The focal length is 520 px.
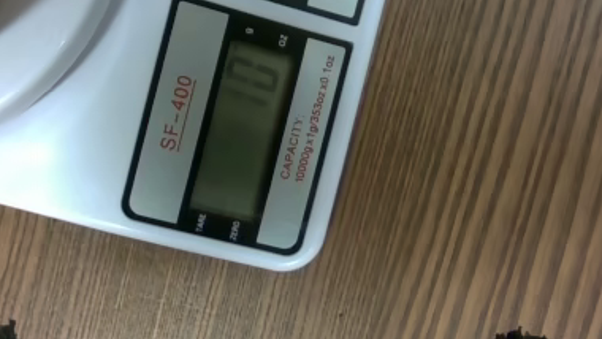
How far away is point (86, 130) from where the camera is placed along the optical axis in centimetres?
14.7

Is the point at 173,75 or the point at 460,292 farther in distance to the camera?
the point at 460,292

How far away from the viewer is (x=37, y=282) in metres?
0.169

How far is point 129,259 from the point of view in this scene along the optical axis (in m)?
0.171

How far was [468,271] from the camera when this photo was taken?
0.178 meters

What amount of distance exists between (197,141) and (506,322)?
121 mm

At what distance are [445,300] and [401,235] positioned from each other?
2.7 cm

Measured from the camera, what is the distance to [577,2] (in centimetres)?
17.7

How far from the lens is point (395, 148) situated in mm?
175

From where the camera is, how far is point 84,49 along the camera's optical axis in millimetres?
146

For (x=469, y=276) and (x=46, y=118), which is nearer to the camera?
(x=46, y=118)

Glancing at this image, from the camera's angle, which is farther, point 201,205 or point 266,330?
point 266,330

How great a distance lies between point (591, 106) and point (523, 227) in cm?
4.7

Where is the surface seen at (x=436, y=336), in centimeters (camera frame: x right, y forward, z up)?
(4.6, 17.8, -5.7)

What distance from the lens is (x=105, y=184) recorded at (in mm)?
148

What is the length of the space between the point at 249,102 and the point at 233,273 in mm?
59

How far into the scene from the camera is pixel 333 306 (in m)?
0.175

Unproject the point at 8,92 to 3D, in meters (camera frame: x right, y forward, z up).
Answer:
(-0.079, 0.135, 0.021)

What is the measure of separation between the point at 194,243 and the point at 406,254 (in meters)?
0.072

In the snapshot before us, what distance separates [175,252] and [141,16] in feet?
0.252

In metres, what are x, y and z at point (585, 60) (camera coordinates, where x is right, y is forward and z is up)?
(0.095, 0.177, 0.036)
